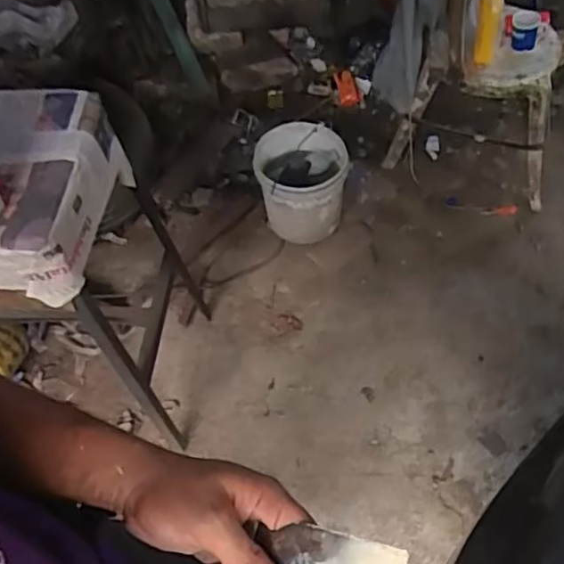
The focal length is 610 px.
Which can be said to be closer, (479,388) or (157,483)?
(157,483)

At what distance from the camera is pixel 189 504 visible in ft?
1.24

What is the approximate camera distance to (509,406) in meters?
1.55

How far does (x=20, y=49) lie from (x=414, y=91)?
1.55 m

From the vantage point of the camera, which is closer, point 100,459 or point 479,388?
point 100,459

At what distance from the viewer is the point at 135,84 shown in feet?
7.92

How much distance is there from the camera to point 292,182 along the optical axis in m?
1.78

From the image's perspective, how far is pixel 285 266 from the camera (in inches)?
75.29

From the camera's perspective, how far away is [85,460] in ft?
1.32

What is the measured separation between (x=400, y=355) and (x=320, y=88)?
1.20 metres

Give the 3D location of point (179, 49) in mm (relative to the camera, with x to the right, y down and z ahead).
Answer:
(-352, -832, 2421)

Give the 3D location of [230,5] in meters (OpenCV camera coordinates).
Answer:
(-0.165, -0.990, 2.411)

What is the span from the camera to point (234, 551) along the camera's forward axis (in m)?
0.37

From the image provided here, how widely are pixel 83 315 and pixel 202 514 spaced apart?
852 mm

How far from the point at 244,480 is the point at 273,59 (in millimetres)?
2260

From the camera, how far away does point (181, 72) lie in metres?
2.42

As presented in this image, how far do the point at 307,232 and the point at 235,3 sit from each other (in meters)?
0.95

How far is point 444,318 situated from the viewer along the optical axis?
1.76 m

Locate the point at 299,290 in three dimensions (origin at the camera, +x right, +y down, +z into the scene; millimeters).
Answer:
(65, 36, 1858)

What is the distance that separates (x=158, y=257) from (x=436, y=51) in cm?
104.5

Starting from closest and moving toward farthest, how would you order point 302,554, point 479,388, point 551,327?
point 302,554
point 479,388
point 551,327

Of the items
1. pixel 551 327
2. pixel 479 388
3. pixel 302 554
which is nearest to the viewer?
pixel 302 554

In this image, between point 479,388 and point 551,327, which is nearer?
point 479,388
